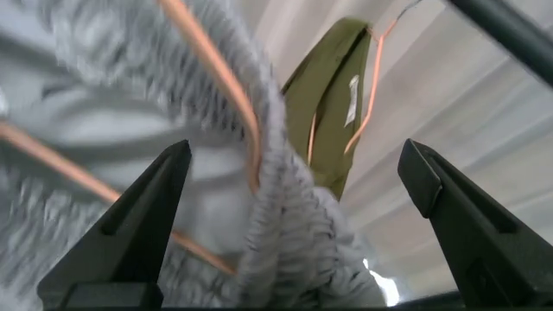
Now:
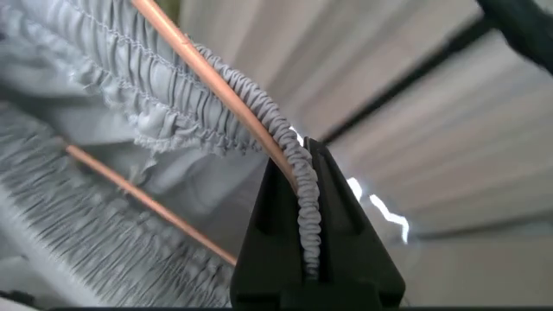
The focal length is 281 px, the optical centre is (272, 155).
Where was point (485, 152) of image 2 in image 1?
out of view
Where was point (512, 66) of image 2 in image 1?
out of view
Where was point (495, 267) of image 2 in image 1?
out of view
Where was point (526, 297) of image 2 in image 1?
out of view
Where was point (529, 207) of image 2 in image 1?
out of view
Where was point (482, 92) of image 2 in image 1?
out of view
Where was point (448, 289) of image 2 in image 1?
out of view
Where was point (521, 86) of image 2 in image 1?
out of view
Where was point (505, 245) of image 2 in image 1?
out of view
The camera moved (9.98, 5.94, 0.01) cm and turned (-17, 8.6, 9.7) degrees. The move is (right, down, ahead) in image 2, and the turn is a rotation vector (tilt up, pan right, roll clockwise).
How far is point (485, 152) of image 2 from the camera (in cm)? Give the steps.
In image 1: out of view, so can't triangulate
Depth by eye ≈ 104.3 cm
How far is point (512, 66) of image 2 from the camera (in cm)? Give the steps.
In image 1: out of view, so can't triangulate
Depth by eye ≈ 81.1 cm
